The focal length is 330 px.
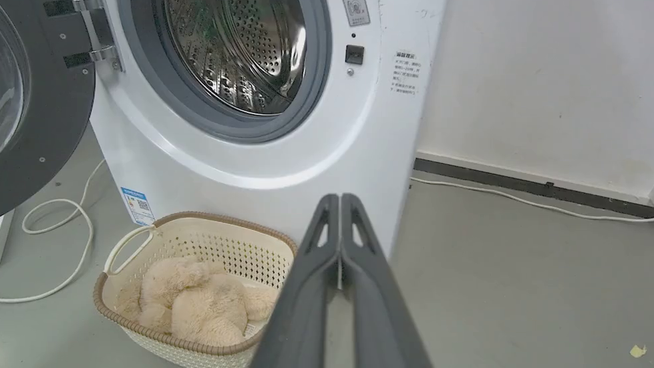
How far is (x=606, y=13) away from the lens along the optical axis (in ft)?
2.238

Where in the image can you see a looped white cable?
[91,237]

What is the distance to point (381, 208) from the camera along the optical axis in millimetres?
504

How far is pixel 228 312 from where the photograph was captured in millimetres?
545

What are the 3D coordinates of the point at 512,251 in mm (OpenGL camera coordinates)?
(459, -166, -799)

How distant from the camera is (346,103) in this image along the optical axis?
44.8cm

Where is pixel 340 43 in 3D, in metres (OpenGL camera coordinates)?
(0.017, 0.176, -0.408)

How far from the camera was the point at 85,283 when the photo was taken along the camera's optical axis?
69.1 cm

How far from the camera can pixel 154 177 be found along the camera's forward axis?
660 mm

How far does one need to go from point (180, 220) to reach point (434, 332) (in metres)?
0.540

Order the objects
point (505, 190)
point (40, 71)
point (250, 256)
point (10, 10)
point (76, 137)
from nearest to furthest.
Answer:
point (10, 10) < point (40, 71) < point (76, 137) < point (250, 256) < point (505, 190)

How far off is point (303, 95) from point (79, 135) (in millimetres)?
388

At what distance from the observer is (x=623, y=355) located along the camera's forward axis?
0.586 metres

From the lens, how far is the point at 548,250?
0.800 m

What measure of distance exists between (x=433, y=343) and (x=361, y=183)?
35.7cm

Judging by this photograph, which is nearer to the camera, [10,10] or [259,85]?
[10,10]

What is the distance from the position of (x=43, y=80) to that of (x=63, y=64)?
3.7cm

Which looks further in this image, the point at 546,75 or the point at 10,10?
the point at 546,75
